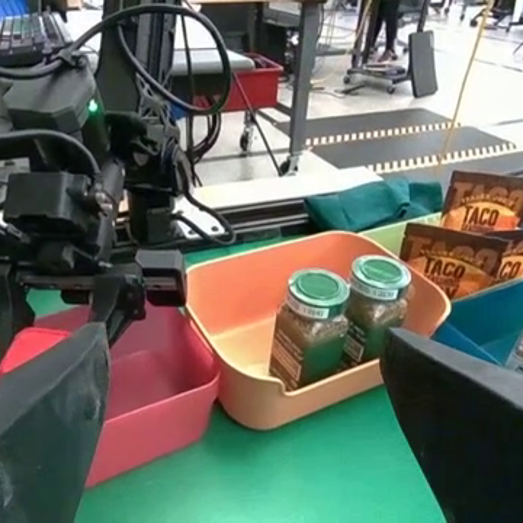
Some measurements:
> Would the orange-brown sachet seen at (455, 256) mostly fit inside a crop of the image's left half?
no
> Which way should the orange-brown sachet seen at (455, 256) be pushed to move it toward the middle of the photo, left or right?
left
